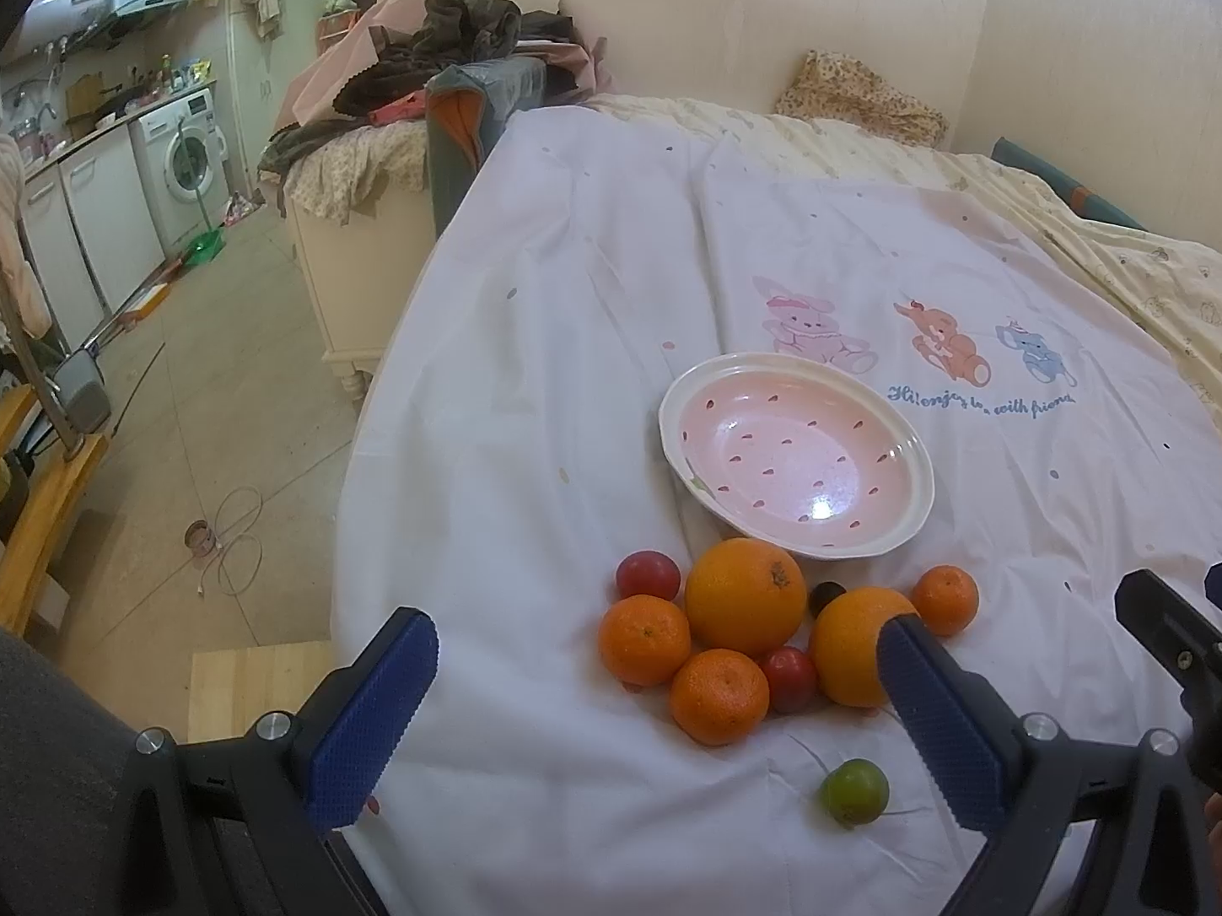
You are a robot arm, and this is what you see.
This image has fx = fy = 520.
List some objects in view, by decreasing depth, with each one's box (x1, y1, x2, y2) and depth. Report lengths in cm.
white cabinet: [287, 186, 436, 399], 79.0 cm
pink plate: [659, 353, 934, 559], 37.3 cm
large orange: [911, 565, 979, 638], 26.7 cm
dark round fruit: [615, 551, 681, 601], 26.0 cm
large orange: [684, 538, 807, 659], 23.9 cm
large orange: [809, 587, 915, 709], 23.0 cm
dark round fruit: [761, 647, 817, 714], 22.9 cm
large orange: [598, 595, 691, 687], 22.5 cm
large orange: [670, 649, 770, 746], 21.0 cm
green lime: [819, 759, 890, 827], 18.4 cm

